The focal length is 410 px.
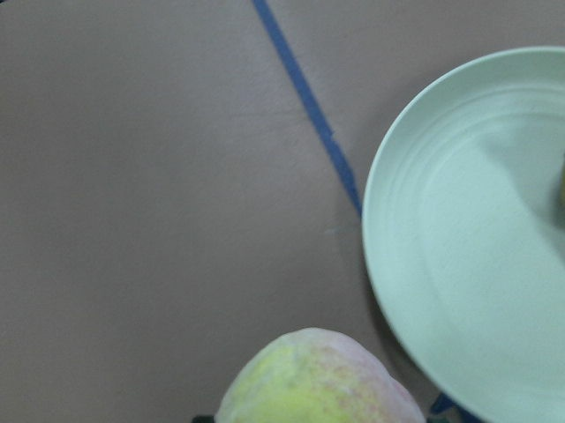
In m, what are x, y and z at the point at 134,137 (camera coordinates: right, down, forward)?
(-0.107, -0.052, 0.293)

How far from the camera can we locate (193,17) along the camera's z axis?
12.42 inches

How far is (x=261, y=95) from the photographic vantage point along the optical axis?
29.5 cm

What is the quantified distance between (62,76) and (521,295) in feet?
1.158

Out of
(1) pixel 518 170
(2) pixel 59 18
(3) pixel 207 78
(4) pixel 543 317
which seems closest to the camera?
(4) pixel 543 317

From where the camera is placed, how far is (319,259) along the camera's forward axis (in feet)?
0.864

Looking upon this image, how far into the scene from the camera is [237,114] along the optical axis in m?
0.292

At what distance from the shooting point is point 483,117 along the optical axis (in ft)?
0.875

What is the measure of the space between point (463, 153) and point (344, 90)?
0.092 meters

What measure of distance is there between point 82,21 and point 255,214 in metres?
0.213

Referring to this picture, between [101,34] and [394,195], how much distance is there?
0.833ft

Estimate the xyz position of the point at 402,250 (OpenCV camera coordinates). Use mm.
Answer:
(72, 25, 249)

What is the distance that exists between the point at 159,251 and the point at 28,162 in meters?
0.121

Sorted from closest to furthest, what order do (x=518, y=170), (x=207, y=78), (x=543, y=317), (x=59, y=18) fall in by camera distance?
1. (x=543, y=317)
2. (x=518, y=170)
3. (x=207, y=78)
4. (x=59, y=18)

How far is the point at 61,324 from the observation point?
0.865ft

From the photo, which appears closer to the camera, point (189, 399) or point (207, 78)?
point (189, 399)

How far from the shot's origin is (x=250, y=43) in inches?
12.05

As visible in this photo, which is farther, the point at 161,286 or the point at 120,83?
the point at 120,83

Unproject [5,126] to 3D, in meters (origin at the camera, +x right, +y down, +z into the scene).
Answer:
(-0.207, -0.063, 0.303)

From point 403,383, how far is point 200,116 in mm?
221

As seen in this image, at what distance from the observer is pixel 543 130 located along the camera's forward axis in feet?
0.870

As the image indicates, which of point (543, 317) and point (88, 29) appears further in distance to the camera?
point (88, 29)

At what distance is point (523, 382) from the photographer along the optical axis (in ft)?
0.752
